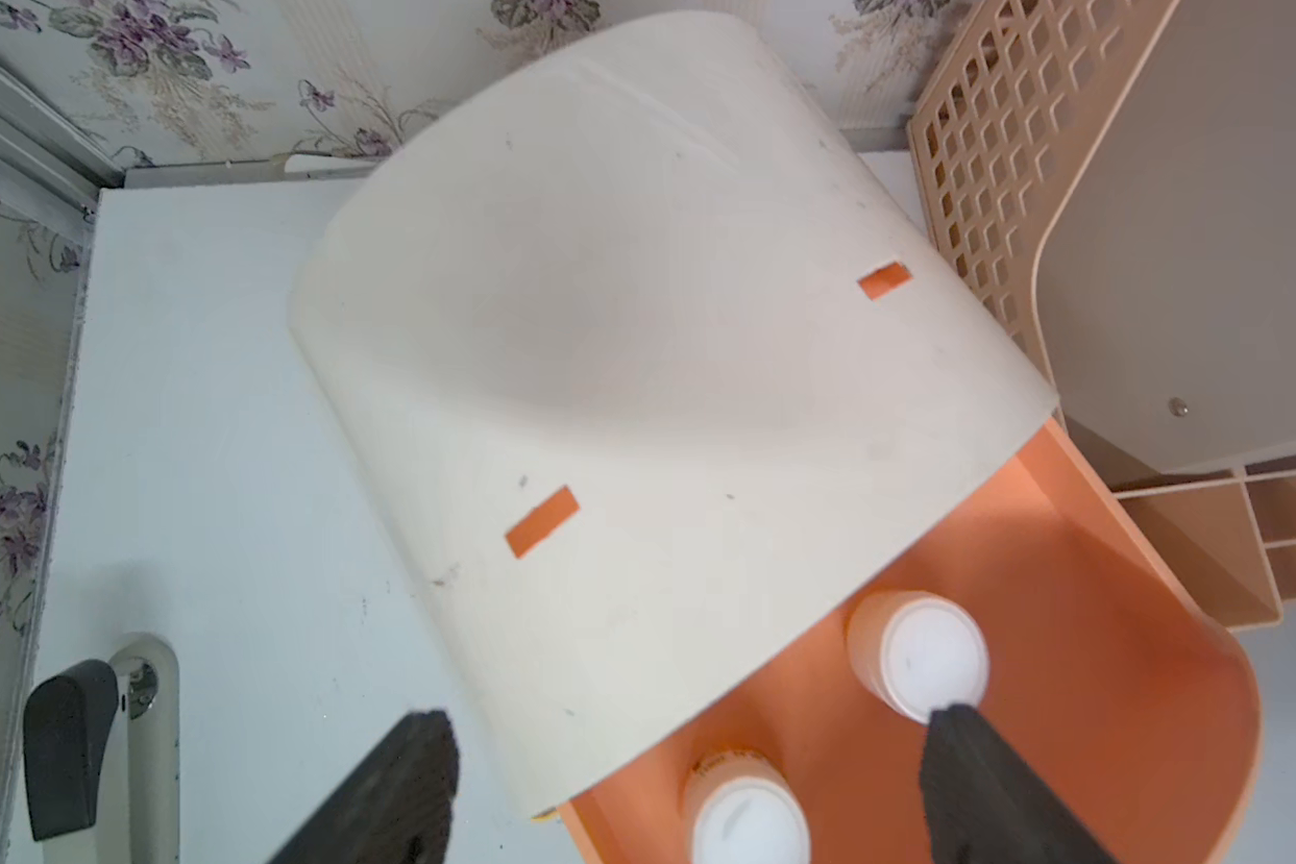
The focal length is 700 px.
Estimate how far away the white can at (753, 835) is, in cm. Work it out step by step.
Actual size ~ 3.2 cm
Edge pixels: (690, 846), (807, 826)
Apparent size = sqrt((807 - 690)**2 + (846 - 826)**2) = 119 px
Distance = focal length * actual size / apparent size = 700 * 3.2 / 119 = 18.8 cm
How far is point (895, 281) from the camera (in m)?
0.203
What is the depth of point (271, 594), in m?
0.392
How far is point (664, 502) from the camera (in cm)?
17.4
